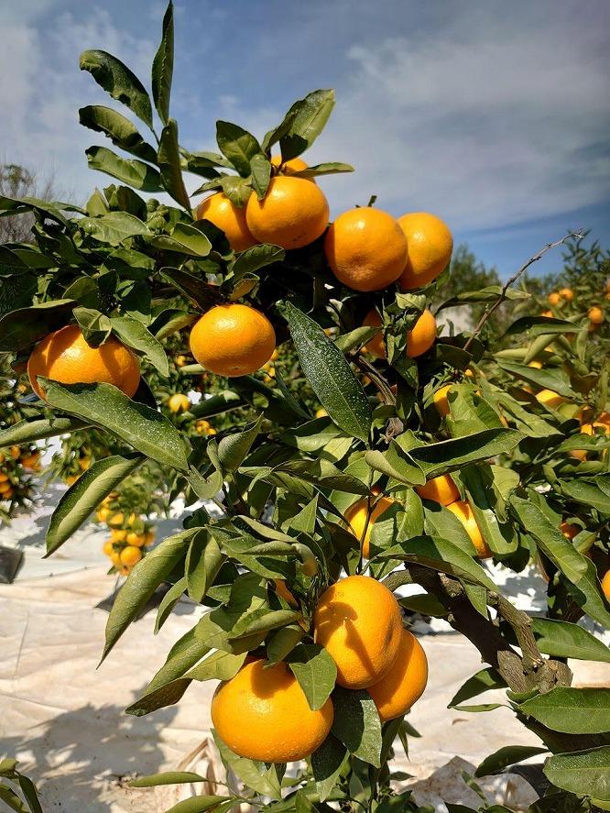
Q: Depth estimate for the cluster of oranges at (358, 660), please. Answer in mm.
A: 434 mm
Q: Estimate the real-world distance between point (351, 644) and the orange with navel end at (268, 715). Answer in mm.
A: 59 mm
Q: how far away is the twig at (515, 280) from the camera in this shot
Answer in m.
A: 0.604 m
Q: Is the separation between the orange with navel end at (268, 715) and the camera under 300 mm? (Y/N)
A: N
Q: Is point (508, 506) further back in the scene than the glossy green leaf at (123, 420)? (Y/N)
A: Y
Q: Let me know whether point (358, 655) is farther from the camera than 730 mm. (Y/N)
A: N
